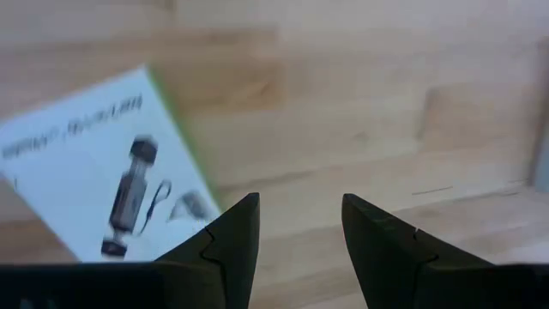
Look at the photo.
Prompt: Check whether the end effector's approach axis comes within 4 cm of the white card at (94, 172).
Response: no

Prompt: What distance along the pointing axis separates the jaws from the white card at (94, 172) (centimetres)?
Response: Around 3.8 cm forward.

